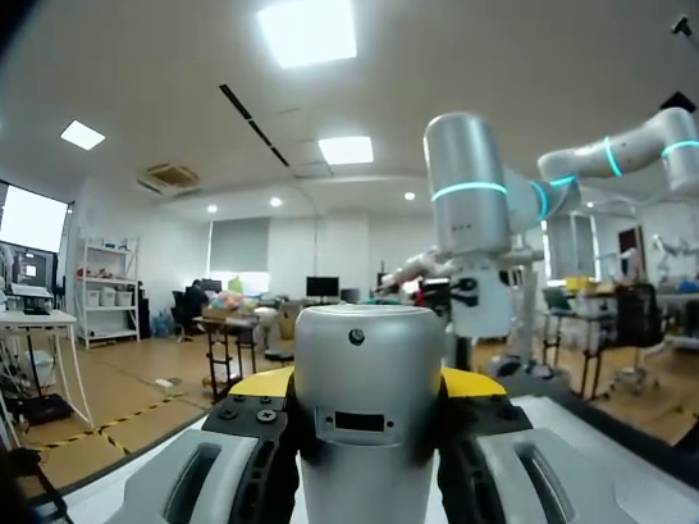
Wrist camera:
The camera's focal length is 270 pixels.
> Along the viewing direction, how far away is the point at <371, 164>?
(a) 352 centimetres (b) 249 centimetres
(a)
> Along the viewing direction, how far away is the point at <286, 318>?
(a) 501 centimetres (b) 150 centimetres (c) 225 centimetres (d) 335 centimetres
(d)
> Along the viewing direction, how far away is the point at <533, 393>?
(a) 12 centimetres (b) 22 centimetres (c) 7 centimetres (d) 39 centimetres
(d)
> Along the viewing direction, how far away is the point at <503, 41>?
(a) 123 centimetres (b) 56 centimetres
(a)
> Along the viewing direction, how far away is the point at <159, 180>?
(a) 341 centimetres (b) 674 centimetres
(a)
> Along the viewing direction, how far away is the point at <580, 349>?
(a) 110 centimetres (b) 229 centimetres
(b)
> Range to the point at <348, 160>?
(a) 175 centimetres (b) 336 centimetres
(b)
